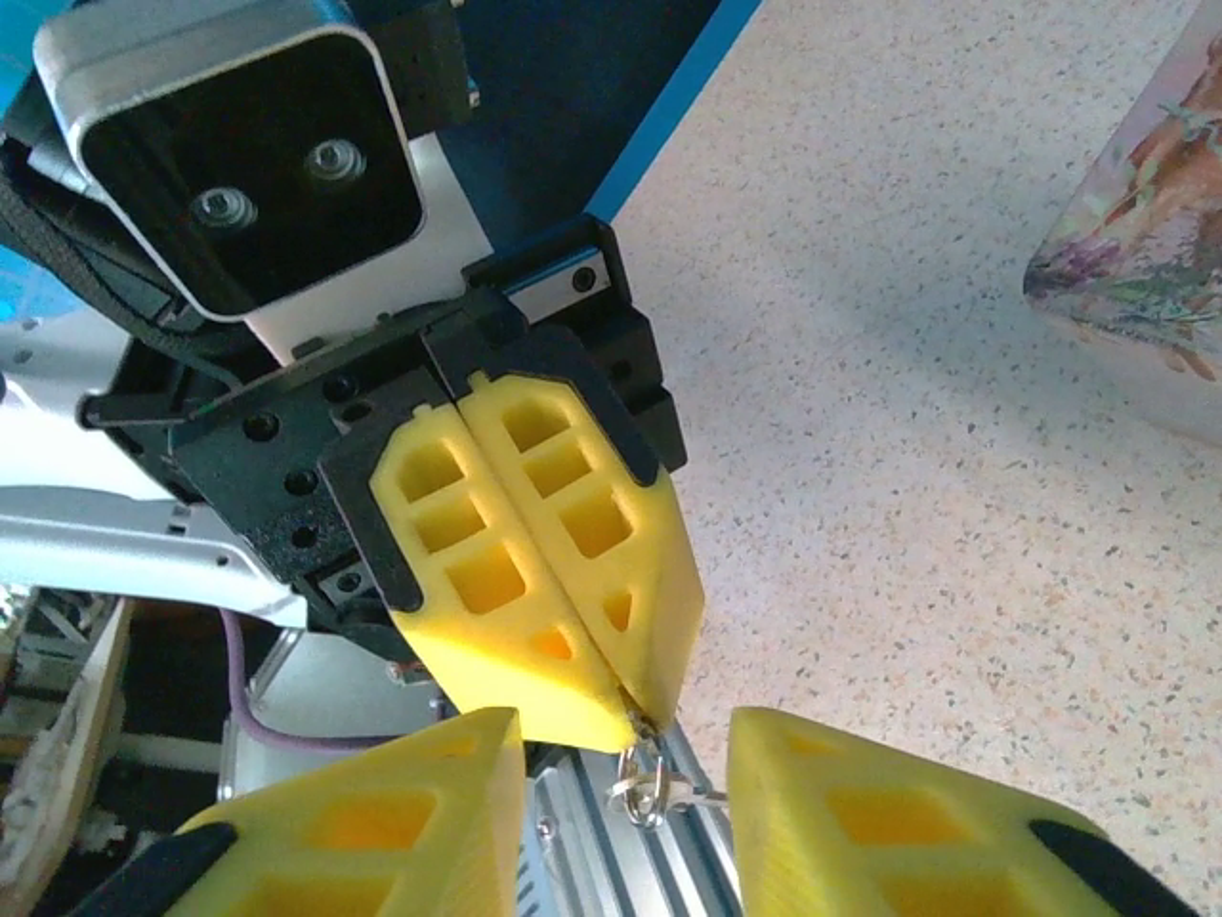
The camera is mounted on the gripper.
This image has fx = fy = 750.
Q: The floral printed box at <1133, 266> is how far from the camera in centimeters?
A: Roughly 19.0 cm.
